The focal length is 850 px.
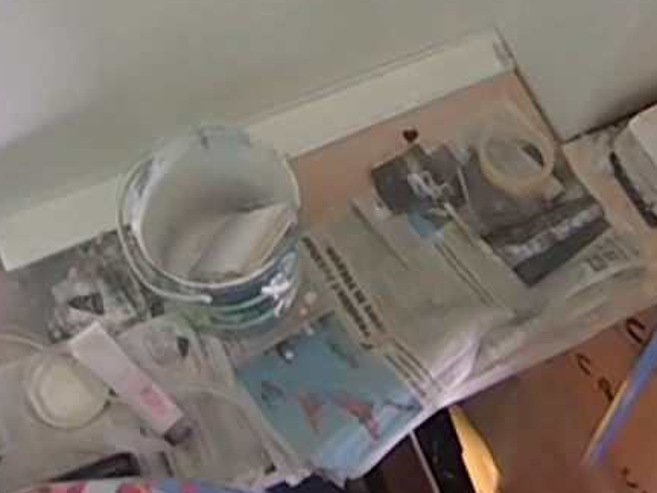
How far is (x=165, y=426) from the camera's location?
37.80 inches

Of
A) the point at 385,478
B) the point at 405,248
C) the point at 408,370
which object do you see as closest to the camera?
the point at 408,370

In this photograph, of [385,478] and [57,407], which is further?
[385,478]

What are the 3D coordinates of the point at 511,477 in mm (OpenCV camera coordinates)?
(383, 480, 1778)

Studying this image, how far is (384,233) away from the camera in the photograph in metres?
1.05

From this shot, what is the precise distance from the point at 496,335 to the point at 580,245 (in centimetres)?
16.7

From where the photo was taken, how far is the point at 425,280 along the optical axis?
103.8cm

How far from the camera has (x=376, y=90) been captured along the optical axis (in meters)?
1.15

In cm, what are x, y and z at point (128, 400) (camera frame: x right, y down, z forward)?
(-22.7, 17.5, 97.2)

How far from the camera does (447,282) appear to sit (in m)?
1.02

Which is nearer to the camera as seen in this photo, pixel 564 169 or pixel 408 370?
pixel 408 370

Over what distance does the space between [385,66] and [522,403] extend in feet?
3.29

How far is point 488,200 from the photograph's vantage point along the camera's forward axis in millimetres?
1061

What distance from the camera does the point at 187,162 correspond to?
90.7 cm

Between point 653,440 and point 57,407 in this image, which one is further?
point 653,440

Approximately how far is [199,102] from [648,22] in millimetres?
539

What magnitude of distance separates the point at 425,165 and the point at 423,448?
800 millimetres

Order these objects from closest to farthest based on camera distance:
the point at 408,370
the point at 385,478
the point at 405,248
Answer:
the point at 408,370 → the point at 405,248 → the point at 385,478

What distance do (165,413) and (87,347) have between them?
124mm

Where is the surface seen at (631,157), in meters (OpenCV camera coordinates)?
(0.375, -0.110, 1.039)

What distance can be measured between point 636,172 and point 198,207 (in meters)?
0.54

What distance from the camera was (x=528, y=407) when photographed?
1844 mm

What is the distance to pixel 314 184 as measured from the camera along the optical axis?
1.09 metres
